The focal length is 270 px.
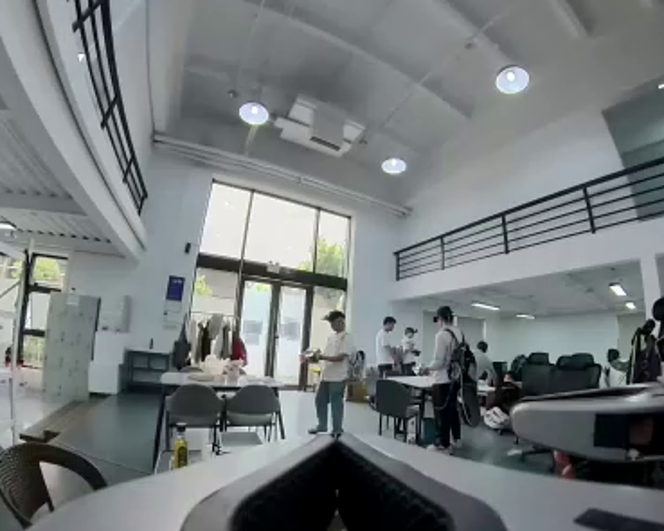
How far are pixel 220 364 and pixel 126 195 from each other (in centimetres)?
305.9

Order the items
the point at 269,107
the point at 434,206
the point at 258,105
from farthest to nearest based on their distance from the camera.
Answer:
1. the point at 434,206
2. the point at 269,107
3. the point at 258,105

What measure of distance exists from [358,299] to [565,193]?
457.1 centimetres

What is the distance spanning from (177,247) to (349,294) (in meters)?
3.824

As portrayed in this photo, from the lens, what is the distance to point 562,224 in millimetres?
3542

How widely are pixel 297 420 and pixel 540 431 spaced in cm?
407.7

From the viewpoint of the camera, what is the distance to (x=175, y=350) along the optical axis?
4.312 metres

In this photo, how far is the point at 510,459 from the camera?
2.083m

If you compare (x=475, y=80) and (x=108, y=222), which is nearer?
(x=108, y=222)

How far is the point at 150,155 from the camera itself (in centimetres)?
490.8

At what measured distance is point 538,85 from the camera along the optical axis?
3.922 meters

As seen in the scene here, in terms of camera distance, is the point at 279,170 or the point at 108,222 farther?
the point at 279,170

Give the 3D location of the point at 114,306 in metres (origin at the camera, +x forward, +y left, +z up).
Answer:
(3.969, 3.800, -0.626)

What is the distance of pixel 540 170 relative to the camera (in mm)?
3973

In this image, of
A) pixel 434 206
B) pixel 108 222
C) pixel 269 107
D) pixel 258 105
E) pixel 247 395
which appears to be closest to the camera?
pixel 247 395

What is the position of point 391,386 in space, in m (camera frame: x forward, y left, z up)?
(2.665, -0.635, -1.272)

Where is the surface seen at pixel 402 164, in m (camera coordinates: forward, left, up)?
(5.442, -1.433, 2.100)

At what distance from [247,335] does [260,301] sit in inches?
30.11

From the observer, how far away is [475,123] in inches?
208.84

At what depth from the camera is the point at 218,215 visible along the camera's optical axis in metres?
5.598

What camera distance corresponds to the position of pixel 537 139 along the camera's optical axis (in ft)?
13.366

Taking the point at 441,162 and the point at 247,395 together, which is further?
the point at 441,162

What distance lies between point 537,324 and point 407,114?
21.387 feet
